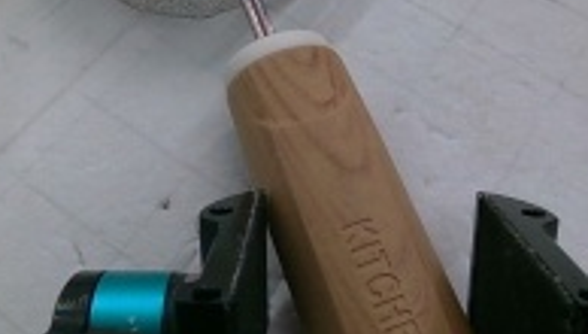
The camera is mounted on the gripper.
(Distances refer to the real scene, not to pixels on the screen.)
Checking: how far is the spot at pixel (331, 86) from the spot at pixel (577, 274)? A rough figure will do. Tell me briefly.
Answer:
Estimated: 5 cm.
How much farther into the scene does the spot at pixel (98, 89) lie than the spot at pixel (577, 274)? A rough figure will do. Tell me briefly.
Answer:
The spot at pixel (98, 89) sits 6 cm further back.
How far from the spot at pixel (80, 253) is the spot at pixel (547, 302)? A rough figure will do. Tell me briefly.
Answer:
Roughly 8 cm in a straight line.
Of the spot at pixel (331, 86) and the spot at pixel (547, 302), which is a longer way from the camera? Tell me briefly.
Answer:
The spot at pixel (331, 86) is more distant.
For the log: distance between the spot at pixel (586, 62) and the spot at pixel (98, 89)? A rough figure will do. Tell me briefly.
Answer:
That's roughly 10 cm.
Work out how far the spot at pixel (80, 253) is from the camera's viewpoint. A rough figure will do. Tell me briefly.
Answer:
I'd say 11 cm.
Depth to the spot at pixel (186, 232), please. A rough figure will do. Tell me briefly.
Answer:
12 cm from the camera.
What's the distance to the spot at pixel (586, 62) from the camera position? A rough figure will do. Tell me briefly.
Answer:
14 cm.
